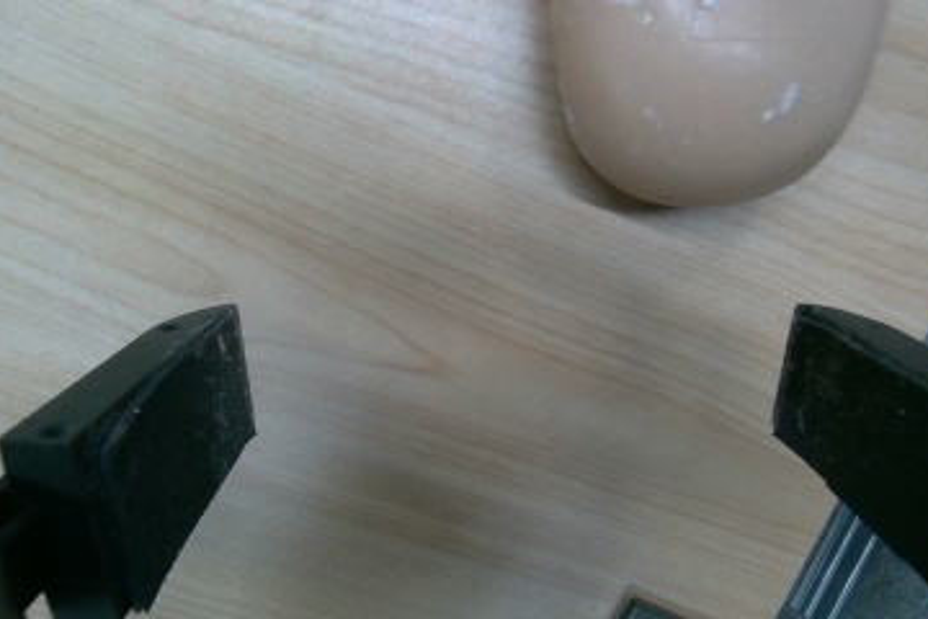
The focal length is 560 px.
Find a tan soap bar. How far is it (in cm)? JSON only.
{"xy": [715, 88], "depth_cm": 8.8}
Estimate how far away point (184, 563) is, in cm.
12.9
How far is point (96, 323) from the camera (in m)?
0.118
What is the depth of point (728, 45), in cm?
8.6
